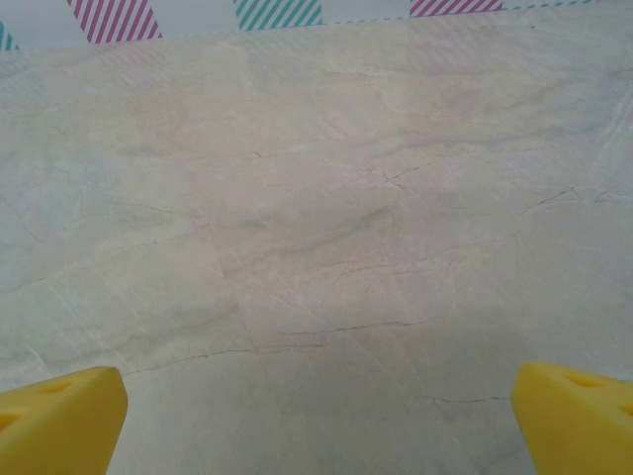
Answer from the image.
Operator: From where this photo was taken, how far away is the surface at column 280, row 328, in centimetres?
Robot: 17.9 centimetres from the camera.
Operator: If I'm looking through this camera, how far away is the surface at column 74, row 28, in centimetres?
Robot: About 41.9 centimetres.
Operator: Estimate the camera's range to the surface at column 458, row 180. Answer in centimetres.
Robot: It's 22.6 centimetres away.
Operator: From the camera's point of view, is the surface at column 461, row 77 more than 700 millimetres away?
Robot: no
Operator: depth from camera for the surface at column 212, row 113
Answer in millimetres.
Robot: Roughly 298 millimetres from the viewpoint.
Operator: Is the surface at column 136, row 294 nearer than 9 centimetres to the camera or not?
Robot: no
